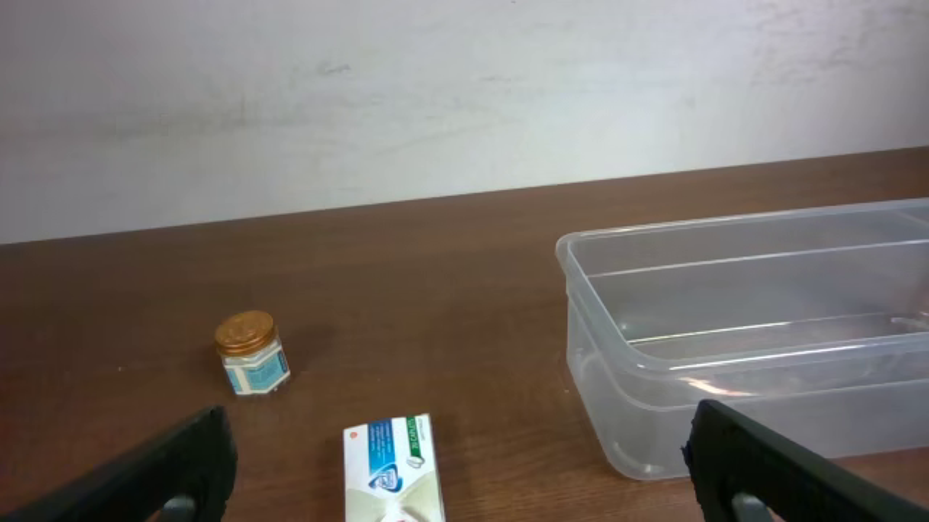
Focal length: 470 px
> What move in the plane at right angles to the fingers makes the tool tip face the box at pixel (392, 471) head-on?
The planar move that aligns the end effector with the box at pixel (392, 471) is 39 millimetres left and 137 millimetres down.
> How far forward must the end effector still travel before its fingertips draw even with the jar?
The jar lies ahead of the gripper tips, along the gripper axis, by 188 millimetres.
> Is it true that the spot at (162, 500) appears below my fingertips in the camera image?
Yes.
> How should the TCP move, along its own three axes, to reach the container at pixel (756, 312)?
The fingertips will meet the container at pixel (756, 312) after a gripper-frame move of 215 millimetres right, 114 millimetres down and 225 millimetres forward.
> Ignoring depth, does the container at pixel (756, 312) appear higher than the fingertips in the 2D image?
Yes.
